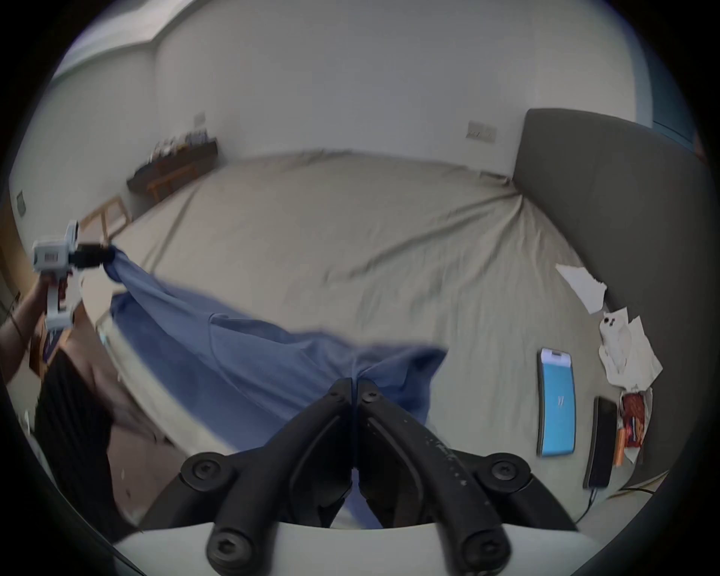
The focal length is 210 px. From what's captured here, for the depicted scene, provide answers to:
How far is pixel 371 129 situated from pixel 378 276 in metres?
1.173

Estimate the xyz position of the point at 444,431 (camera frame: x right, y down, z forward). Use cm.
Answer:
(9.4, 15.9, 18.9)

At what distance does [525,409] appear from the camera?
0.192m

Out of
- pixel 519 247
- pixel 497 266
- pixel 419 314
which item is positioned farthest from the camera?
pixel 519 247

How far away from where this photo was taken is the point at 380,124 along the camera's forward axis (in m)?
1.024

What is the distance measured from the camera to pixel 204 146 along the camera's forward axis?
118.5 cm

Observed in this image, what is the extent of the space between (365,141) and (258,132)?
32.30 inches

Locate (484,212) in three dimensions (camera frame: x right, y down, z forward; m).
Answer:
(0.401, -0.247, 0.585)

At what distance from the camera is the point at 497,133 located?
84.2 cm

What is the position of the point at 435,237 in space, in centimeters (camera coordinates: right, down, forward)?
(17.3, -11.7, 46.0)

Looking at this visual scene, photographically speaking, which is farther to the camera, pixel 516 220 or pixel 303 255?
pixel 516 220

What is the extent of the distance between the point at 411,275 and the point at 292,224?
1.050ft

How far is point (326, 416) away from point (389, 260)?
34.3 cm

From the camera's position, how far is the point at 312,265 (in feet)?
1.256

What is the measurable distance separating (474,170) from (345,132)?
2.708 ft

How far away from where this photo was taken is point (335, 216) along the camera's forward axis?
52.3 cm

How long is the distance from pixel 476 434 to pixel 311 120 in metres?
1.608

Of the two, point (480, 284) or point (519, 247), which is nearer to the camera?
point (480, 284)

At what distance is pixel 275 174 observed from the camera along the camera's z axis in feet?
2.861

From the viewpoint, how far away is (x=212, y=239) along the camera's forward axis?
0.464 metres

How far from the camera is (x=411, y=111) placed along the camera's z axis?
921 mm

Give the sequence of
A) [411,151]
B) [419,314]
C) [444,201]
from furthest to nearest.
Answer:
[411,151] → [444,201] → [419,314]

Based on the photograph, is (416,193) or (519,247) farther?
(416,193)
